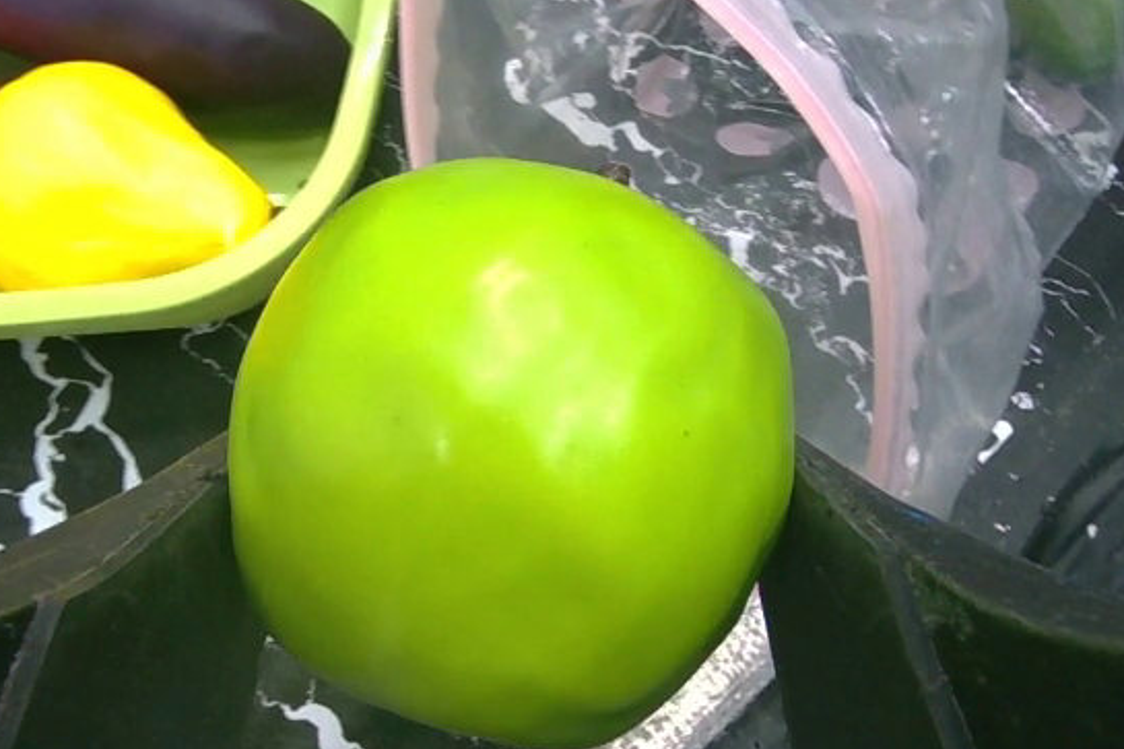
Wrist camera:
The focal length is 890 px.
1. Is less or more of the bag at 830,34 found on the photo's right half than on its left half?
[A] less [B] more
[B]
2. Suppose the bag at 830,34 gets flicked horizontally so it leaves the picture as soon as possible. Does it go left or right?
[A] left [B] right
[B]
